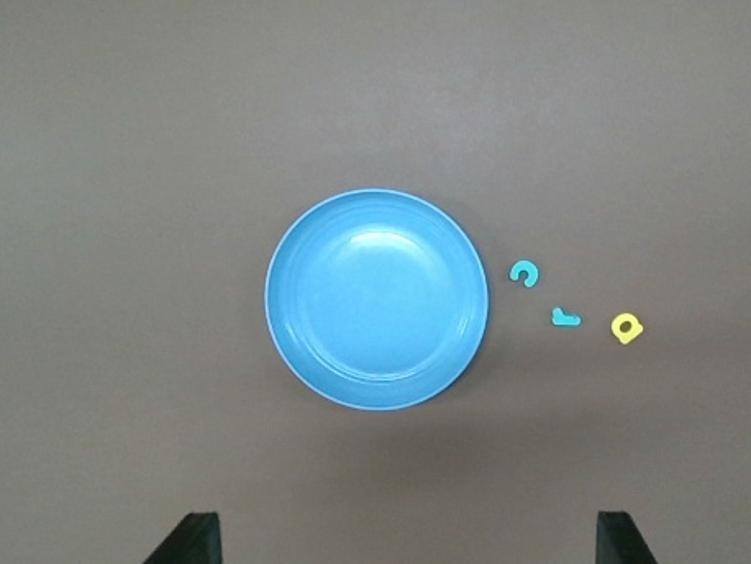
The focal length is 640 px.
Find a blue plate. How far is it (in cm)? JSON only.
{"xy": [377, 295], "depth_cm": 58.3}
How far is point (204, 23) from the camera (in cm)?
56.4
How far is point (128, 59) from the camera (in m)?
0.569
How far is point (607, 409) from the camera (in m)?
0.592
